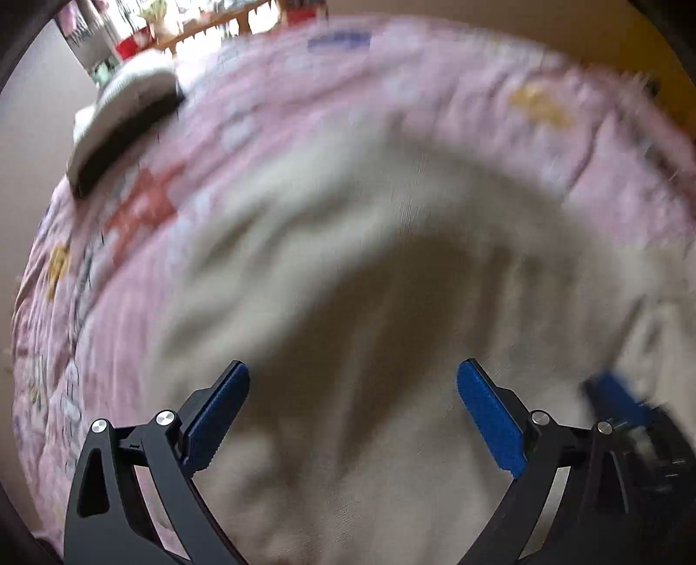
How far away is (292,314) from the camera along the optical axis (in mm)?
204

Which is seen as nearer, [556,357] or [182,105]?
[556,357]

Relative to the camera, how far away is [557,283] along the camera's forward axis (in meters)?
0.194

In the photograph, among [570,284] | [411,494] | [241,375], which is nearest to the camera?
[241,375]

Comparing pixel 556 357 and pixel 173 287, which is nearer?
pixel 556 357

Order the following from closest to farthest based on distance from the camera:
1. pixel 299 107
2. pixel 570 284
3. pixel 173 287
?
pixel 570 284
pixel 173 287
pixel 299 107

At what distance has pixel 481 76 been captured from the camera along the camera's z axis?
0.286m

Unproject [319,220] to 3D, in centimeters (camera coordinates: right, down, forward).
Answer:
(-2.6, -5.9, 22.7)

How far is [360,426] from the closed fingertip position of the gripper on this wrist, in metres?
0.073

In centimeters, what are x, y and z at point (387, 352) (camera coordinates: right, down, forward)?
(2.7, 4.5, 18.4)

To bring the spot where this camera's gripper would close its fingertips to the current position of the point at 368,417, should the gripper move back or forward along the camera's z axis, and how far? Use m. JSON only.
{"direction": "forward", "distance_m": 0.039}

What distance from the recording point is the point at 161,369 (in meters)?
0.206

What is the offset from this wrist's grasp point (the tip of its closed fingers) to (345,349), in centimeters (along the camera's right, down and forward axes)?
(-0.3, 0.9, 5.7)

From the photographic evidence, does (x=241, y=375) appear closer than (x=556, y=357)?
Yes

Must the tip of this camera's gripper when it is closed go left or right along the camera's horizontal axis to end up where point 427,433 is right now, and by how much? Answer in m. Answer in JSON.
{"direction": "right", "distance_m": 0.056}

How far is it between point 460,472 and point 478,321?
119mm

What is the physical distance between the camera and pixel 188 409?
73 mm

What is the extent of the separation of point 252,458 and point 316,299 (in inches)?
5.46

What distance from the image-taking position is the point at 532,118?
10.07 inches

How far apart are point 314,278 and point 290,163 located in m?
0.131

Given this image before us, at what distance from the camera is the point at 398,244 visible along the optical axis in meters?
0.214

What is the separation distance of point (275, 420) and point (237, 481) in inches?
2.88

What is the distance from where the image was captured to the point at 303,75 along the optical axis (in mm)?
309

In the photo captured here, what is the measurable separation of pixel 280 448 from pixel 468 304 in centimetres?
18.0

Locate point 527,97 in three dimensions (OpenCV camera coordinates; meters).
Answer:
(0.280, -0.300, 0.268)

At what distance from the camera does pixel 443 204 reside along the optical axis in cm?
22.6

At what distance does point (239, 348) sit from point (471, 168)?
280 millimetres
